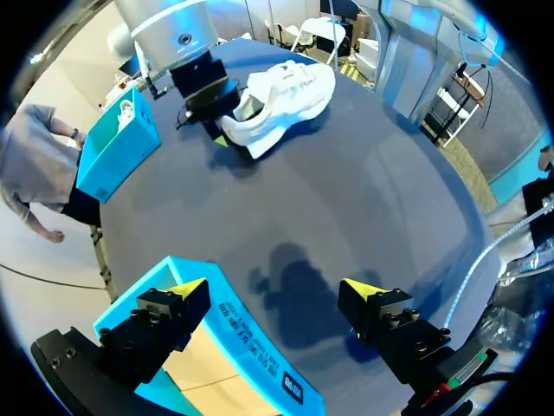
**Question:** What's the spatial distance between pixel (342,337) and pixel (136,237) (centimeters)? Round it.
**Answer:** 52cm

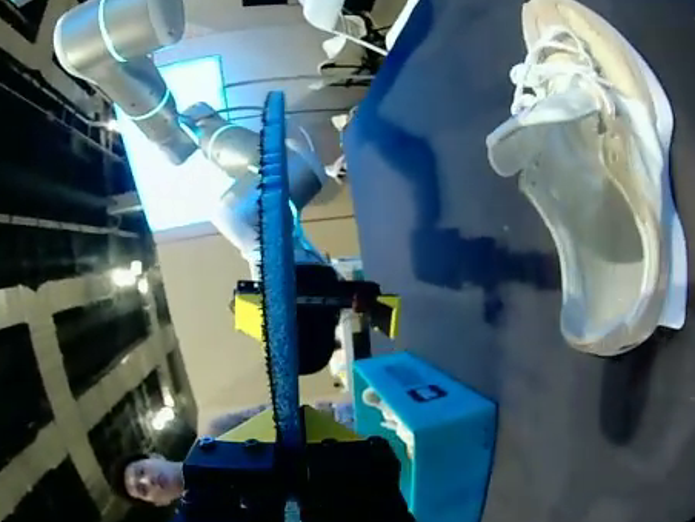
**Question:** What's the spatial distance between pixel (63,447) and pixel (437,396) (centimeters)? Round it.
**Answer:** 472cm

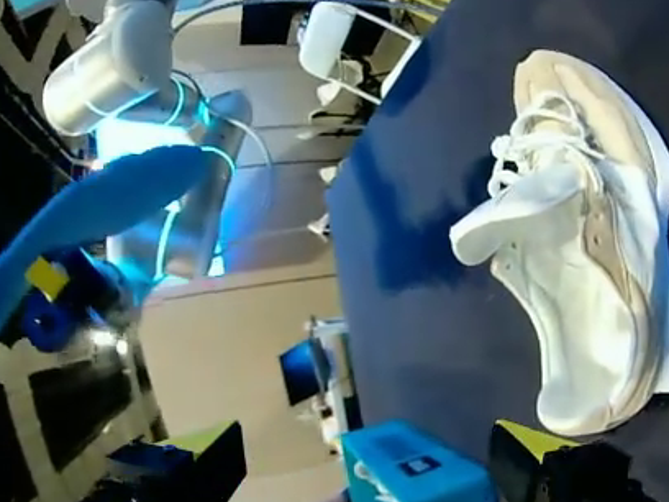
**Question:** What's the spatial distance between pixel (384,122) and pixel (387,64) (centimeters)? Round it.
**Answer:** 200cm

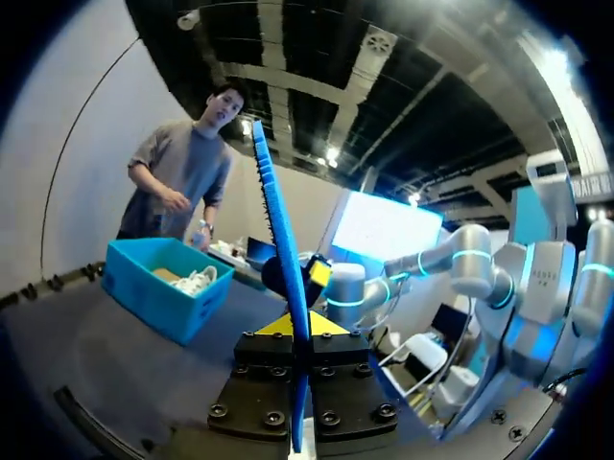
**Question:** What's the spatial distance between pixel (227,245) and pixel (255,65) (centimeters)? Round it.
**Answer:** 411cm

